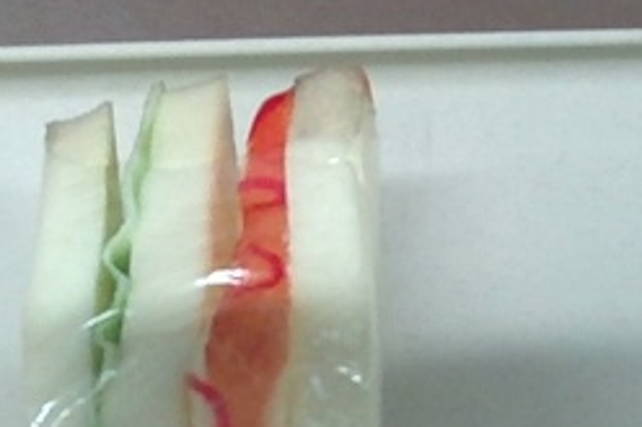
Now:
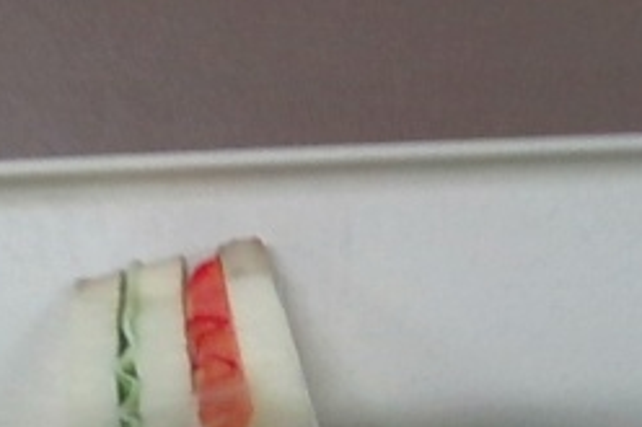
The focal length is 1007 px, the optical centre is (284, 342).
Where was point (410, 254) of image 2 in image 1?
[492, 154]
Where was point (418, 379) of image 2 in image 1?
[496, 286]
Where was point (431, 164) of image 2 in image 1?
[516, 56]
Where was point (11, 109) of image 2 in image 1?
out of view
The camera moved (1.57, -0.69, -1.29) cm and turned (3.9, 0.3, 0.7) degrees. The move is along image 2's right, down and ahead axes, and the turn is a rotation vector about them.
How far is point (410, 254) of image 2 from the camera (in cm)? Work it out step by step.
Match in image 1: (492, 154)
Lens distortion: small
With the camera's turn undone = (492, 154) rotated by (-3.9, -0.3, -0.7) degrees = (483, 222)
Disparity in x = 483 - 410 = 73 px
Pixels from centre = 483 - 284 = 199 px
Depth = (focal length * move right - pixels from centre * move ahead) / disparity = (1007 * 1.57 - 199 * (-1.29)) / 73 = (1580.99 - (-256.71)) / 73 = 1837.7 / 73 = 25.2 cm
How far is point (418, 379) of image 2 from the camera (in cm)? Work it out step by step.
Match in image 1: (496, 286)
Lens distortion: small
With the camera's turn undone = (496, 286) rotated by (-3.9, -0.3, -0.7) degrees = (490, 352)
Disparity in x = 490 - 418 = 72 px
Pixels from centre = 490 - 284 = 206 px
Depth = (focal length * move right - pixels from centre * move ahead) / disparity = (1007 * 1.57 - 206 * (-1.29)) / 72 = (1580.99 - (-265.74)) / 72 = 1846.73 / 72 = 25.6 cm
